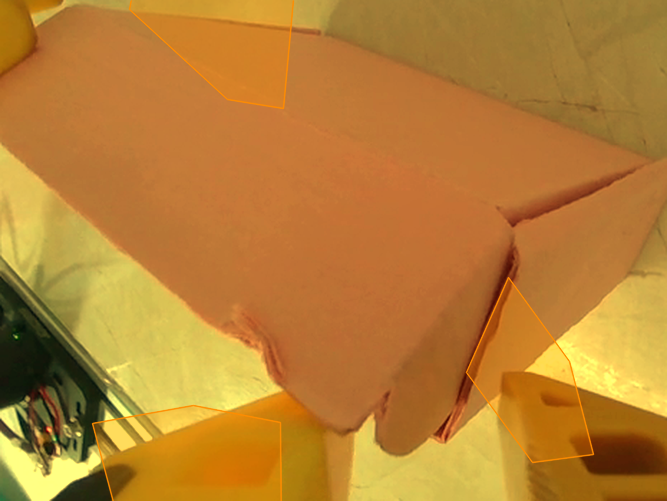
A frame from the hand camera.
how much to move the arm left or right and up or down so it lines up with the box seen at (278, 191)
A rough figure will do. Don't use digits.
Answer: Left by three centimetres, up by three centimetres.
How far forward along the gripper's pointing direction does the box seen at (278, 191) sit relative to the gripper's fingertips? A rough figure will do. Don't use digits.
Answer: Two centimetres.
